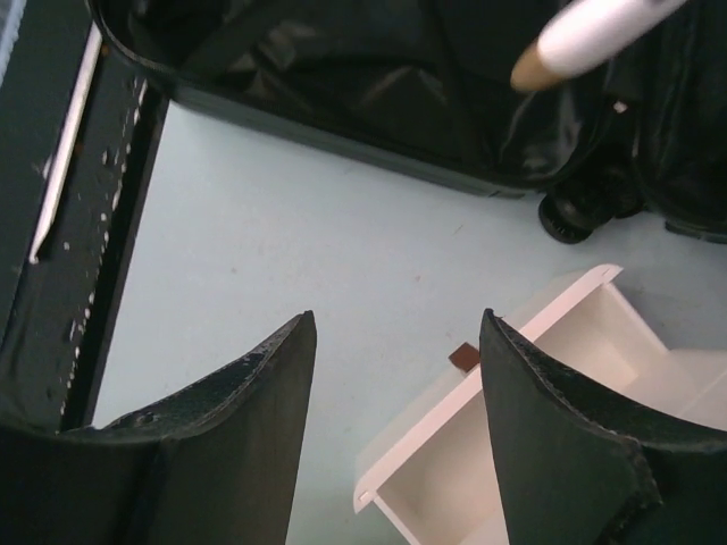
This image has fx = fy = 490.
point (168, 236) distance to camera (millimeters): 441
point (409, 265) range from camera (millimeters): 440
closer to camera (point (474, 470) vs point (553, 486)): point (553, 486)
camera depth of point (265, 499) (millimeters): 96
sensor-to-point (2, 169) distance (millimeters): 441
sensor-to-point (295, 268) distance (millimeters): 439
